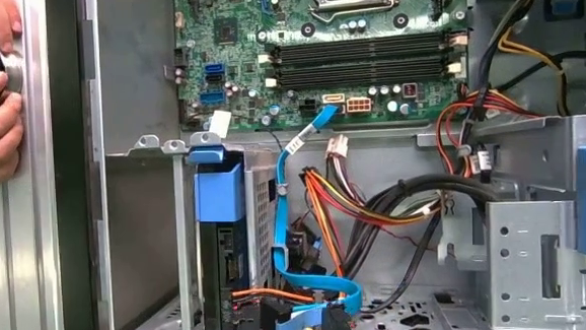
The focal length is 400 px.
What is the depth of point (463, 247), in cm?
28.2
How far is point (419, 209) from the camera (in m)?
0.321
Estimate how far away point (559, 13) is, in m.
0.309
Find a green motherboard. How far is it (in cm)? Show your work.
Pixel: (303, 14)
Edge pixels: (175, 25), (466, 25)
Span in pixels = 466 - 175 = 291 px
Physical span ≈ 24.5 cm
Depth = focal length × physical span / span in pixels = 400 × 24.5 / 291 = 33.7 cm
